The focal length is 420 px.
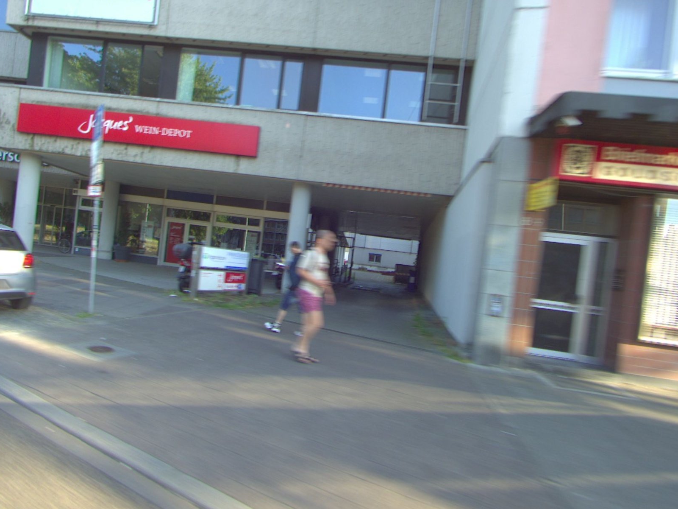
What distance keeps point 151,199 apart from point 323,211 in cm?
802

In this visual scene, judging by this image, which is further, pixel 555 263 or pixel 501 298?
pixel 555 263

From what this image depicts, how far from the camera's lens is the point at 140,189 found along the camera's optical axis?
1922 centimetres

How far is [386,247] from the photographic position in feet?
223

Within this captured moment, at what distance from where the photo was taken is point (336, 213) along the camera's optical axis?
20310 mm

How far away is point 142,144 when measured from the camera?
42.4ft

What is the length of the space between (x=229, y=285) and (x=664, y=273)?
8995 mm

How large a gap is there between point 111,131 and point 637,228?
13737 millimetres

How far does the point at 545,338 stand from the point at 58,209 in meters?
31.2

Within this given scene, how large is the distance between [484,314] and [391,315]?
5.33 m

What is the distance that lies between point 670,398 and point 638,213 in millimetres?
2677

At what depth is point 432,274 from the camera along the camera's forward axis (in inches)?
647

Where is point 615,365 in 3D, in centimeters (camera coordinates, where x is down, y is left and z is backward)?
(171, -443, -691)

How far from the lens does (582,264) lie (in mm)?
7375

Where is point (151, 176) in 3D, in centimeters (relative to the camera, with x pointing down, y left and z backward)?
(-277, 689, -1511)

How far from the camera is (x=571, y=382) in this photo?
6.49 m

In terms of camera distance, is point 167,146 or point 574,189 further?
point 167,146

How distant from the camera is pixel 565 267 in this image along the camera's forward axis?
7513 millimetres

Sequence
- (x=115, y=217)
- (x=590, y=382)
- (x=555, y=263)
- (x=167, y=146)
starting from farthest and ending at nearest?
(x=115, y=217) > (x=167, y=146) > (x=555, y=263) > (x=590, y=382)

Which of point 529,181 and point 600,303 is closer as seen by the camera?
point 529,181

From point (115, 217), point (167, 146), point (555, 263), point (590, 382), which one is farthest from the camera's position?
point (115, 217)

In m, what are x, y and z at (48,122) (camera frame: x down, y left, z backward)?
(-4.06, 9.31, -13.03)

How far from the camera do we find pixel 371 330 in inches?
355
